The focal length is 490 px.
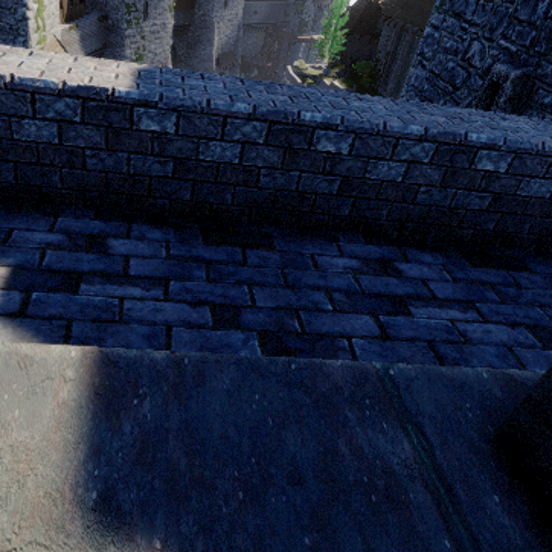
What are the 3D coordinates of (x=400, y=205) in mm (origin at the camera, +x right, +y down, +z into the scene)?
(1112, -626, 4909)

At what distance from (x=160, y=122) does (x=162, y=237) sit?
91 centimetres

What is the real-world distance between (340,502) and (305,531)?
0.13 metres

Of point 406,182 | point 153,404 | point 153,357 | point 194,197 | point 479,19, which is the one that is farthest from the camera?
point 479,19

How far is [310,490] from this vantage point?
116 cm

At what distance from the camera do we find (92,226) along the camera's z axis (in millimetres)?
4026

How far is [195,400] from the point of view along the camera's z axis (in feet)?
4.32

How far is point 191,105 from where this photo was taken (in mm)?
4019

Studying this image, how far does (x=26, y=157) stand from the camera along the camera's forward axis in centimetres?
394

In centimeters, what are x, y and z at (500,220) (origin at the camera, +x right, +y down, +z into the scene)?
(213, -49, 523)

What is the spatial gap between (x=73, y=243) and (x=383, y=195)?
2.81m

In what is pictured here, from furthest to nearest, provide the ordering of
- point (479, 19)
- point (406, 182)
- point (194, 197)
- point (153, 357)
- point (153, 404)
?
point (479, 19)
point (406, 182)
point (194, 197)
point (153, 357)
point (153, 404)

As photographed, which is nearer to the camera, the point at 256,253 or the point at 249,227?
the point at 256,253

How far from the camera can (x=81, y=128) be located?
3919 mm

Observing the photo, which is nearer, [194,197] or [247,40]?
[194,197]

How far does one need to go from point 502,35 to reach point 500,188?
6.00 metres

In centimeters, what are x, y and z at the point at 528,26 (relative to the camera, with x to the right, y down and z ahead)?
(394, -392, 915)

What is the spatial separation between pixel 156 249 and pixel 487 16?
8.97 m

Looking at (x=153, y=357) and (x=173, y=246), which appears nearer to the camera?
(x=153, y=357)

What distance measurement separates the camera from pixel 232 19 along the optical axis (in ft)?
231

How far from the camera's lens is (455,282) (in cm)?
456

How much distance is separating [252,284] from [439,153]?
6.93ft

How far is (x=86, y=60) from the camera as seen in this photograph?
439 centimetres
